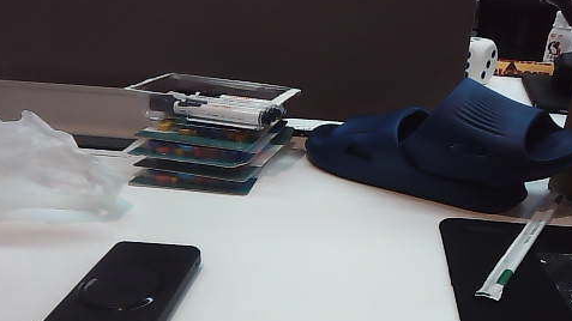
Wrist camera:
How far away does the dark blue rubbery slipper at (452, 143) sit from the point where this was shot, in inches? Roughly 21.9 inches.
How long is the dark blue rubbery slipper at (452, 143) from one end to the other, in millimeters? Roughly 139 millimeters.
